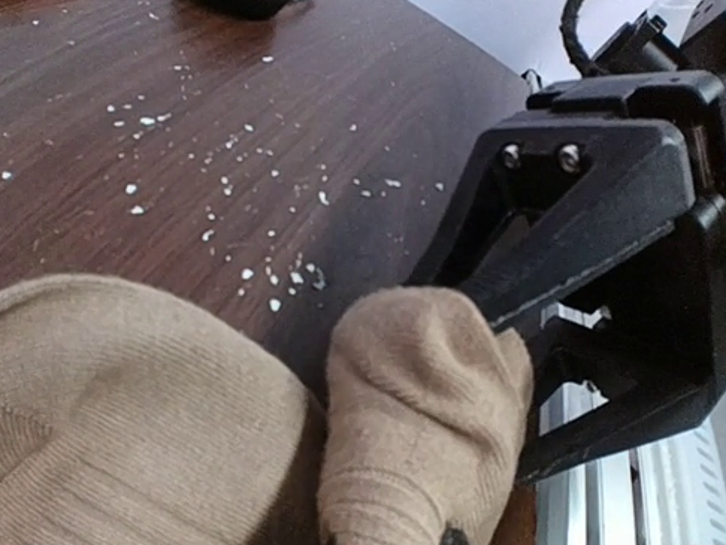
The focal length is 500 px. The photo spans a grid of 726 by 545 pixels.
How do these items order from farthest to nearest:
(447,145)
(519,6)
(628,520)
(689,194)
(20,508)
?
(519,6) > (447,145) > (628,520) > (689,194) > (20,508)

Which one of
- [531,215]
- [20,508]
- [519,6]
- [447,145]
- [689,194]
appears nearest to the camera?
[20,508]

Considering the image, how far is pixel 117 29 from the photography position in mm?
206

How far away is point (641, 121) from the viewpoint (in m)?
0.097

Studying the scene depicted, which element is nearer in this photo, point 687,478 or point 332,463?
point 332,463

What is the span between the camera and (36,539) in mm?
69

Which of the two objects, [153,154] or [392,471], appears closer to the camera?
[392,471]

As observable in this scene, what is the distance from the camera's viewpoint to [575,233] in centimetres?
9.4

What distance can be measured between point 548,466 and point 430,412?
53mm

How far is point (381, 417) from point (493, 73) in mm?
478

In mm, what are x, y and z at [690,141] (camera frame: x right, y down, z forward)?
(80, -33, 102)

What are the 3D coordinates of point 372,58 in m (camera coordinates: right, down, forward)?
(0.006, -0.150, 0.331)

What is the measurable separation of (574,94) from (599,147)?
0.123 ft

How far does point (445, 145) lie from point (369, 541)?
0.254 meters

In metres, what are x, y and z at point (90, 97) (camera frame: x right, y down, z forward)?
(-0.105, -0.068, 0.167)

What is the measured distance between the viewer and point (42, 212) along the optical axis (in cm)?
12.6

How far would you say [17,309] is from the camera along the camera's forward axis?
76 mm

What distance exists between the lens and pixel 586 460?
0.394ft

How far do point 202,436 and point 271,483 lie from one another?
0.017 m

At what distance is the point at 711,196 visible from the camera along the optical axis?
0.104 m

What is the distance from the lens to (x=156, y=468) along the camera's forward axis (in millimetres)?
85

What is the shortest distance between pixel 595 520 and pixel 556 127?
0.447 ft

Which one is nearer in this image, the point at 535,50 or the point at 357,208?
the point at 357,208
